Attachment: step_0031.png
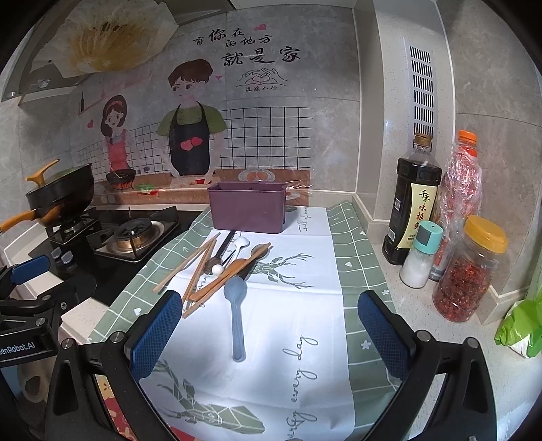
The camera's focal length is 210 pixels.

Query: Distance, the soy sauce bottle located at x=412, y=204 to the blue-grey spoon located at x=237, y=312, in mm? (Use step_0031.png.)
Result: About 345 mm
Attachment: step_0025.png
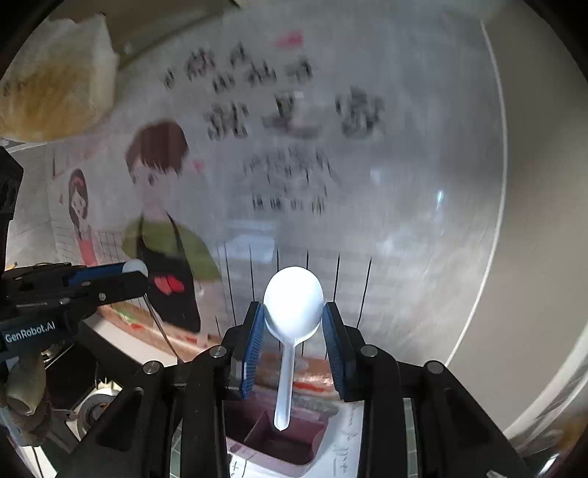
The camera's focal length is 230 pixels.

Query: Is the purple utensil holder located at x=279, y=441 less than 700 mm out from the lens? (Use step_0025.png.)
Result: Yes
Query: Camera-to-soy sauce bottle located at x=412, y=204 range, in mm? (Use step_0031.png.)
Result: About 308 mm
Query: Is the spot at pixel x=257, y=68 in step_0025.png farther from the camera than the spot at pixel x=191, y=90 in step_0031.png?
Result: No
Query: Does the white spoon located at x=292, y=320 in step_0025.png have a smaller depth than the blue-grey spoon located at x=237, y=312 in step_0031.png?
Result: Yes
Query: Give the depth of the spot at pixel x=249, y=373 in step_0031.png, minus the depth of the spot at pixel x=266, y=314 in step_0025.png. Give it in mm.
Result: 77 mm
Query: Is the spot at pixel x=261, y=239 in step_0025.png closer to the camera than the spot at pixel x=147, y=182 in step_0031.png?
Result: Yes
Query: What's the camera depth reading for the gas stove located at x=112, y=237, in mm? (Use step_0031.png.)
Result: About 472 mm
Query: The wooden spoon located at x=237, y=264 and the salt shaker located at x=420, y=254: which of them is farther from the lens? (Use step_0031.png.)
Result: The wooden spoon
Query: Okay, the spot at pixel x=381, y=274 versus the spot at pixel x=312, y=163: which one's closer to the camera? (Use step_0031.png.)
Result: The spot at pixel x=381, y=274
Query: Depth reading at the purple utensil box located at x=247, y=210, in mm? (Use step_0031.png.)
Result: About 489 mm
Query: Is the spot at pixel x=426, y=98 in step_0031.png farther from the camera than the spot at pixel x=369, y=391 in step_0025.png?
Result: Yes
